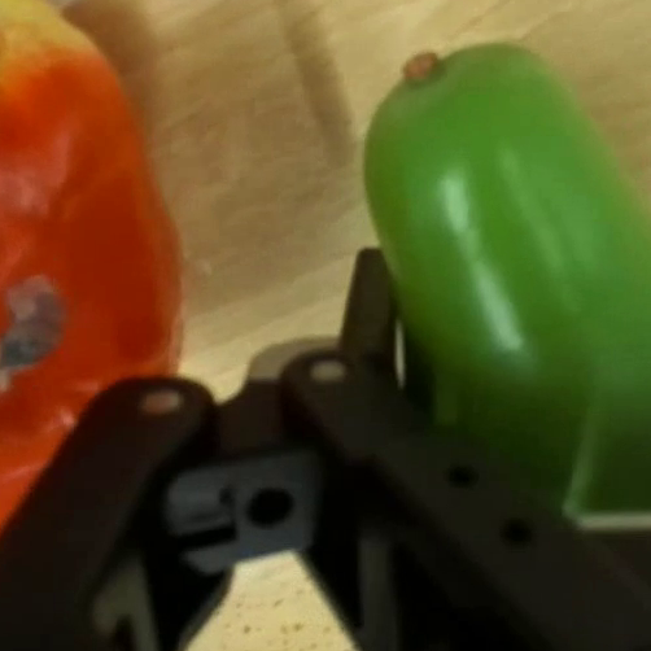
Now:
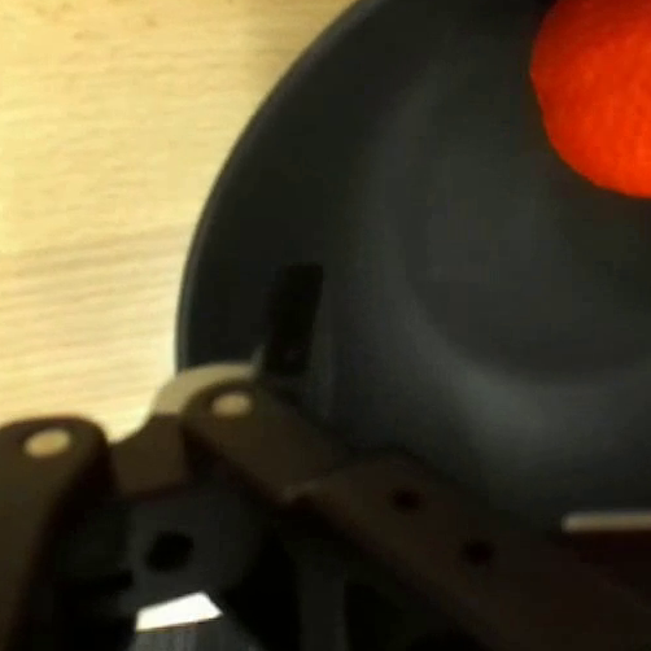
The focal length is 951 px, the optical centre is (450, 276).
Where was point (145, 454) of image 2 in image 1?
on the gripper
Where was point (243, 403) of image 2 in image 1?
on the gripper
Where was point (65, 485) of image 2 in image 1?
on the gripper
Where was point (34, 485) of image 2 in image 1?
on the gripper
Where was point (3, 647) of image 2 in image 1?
on the gripper
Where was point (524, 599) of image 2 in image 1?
on the gripper
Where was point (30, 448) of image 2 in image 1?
on the gripper
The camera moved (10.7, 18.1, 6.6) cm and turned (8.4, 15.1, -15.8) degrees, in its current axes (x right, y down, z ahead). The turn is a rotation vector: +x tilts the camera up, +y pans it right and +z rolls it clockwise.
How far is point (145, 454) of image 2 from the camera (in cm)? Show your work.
Match in image 1: it moves with the camera, so can't triangulate
Depth ≈ 10.9 cm
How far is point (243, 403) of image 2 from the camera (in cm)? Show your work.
Match in image 1: it moves with the camera, so can't triangulate
Depth ≈ 11.2 cm
